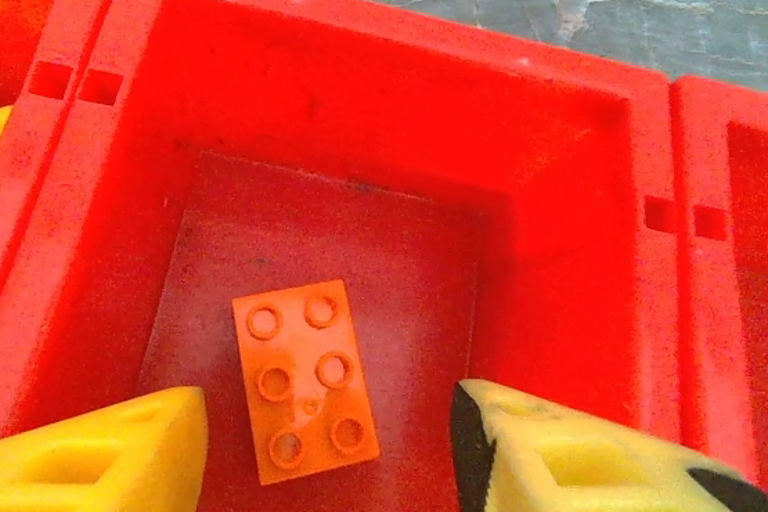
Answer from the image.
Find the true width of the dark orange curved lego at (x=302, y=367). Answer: About 30 millimeters
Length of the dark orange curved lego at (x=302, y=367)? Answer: About 45 millimeters
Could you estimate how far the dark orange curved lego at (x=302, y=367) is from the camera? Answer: About 139 millimeters
